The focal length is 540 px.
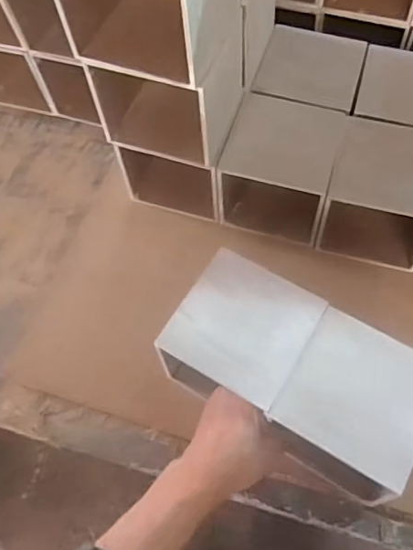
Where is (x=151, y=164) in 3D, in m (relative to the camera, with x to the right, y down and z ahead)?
(-0.066, -0.134, 0.645)

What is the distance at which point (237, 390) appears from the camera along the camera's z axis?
1.444 feet

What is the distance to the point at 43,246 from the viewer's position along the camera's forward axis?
2.121ft

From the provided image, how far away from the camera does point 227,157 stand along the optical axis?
0.546 meters

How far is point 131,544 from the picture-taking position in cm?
39.5

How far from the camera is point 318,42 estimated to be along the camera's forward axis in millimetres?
615

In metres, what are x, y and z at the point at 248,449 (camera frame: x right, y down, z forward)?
(0.035, 0.138, 0.440)

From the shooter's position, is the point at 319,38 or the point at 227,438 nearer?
the point at 227,438

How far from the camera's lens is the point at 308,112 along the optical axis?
0.569 metres

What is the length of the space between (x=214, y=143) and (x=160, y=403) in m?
0.269

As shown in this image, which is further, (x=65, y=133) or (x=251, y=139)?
(x=65, y=133)

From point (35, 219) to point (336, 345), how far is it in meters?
0.407

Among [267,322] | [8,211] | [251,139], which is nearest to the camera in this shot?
[267,322]

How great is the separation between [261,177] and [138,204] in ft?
0.595

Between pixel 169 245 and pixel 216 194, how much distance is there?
0.096 metres

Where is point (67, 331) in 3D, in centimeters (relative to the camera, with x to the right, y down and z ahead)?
(-15.2, 6.0, 60.4)

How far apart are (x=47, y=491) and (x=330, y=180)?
1088 millimetres

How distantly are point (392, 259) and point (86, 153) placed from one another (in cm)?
40.5

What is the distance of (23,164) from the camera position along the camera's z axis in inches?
28.14

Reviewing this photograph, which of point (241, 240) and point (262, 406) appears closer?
point (262, 406)

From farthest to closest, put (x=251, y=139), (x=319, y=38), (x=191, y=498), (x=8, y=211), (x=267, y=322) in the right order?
1. (x=8, y=211)
2. (x=319, y=38)
3. (x=251, y=139)
4. (x=267, y=322)
5. (x=191, y=498)

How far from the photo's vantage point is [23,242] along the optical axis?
657 mm

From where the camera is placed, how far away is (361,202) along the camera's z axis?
1.692ft
